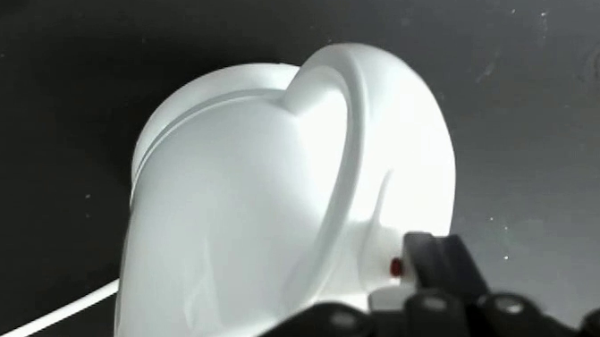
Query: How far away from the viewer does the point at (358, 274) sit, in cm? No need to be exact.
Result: Around 18 centimeters
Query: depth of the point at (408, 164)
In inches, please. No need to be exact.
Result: Around 7 inches
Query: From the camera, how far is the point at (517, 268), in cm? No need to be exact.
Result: Around 43 centimeters
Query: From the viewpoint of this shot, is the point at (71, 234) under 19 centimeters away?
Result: No
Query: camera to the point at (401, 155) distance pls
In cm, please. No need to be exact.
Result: Around 19 centimeters
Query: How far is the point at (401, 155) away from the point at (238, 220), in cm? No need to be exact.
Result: Around 6 centimeters
